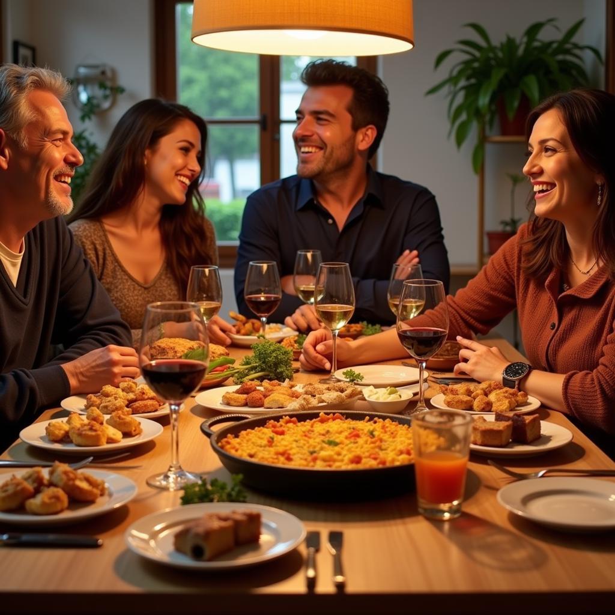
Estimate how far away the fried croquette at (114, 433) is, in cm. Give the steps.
Edges: (102, 426), (121, 440)
Real size ≈ 4.1 cm
Apparent size = sqrt((121 - 102)^2 + (440 - 426)^2) = 24 px
Focal length ≈ 860 px
Distance = focal length * real size / apparent size = 860 * 4.1 / 24 = 146.9 cm
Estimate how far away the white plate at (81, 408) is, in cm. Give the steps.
Edges: (60, 403), (169, 411)
Real size ≈ 22.0 cm
Apparent size = sqrt((169 - 60)^2 + (411 - 403)^2) = 109 px
Distance = focal length * real size / apparent size = 860 * 22.0 / 109 = 173.6 cm
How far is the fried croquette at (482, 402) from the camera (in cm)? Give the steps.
Edges: (472, 404), (491, 404)
Real size ≈ 3.7 cm
Apparent size = 491 - 472 = 19 px
Distance = focal length * real size / apparent size = 860 * 3.7 / 19 = 167.5 cm
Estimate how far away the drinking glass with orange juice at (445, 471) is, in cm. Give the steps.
Edges: (441, 409), (441, 520)
Real size ≈ 15.0 cm
Apparent size = 520 - 409 = 111 px
Distance = focal length * real size / apparent size = 860 * 15.0 / 111 = 116.2 cm
